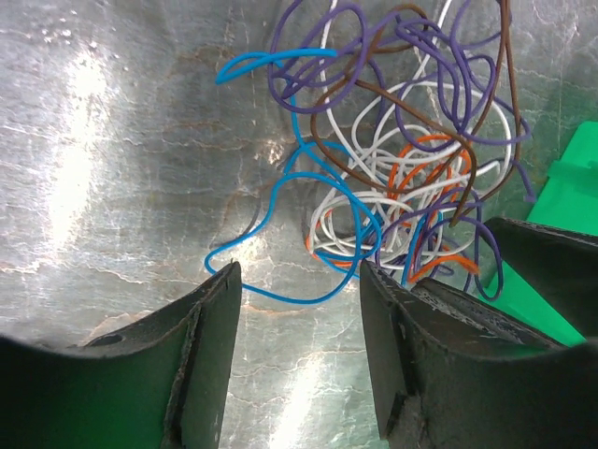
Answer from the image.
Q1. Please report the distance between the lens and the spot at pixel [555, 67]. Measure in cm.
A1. The z-distance from the camera to the spot at pixel [555, 67] is 19.6 cm.

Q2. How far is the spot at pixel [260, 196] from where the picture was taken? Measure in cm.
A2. Along the camera's viewing axis, the spot at pixel [260, 196] is 16.8 cm out.

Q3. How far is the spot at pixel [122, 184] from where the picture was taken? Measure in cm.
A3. From where the picture was taken, the spot at pixel [122, 184] is about 14.6 cm away.

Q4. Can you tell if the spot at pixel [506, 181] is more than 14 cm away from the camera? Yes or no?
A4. yes

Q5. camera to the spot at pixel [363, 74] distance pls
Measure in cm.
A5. Seen from the camera, the spot at pixel [363, 74] lies at a depth of 16.2 cm.

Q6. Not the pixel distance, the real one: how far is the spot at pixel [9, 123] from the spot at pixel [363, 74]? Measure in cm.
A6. The vector from the spot at pixel [9, 123] to the spot at pixel [363, 74] has a length of 13.7 cm.

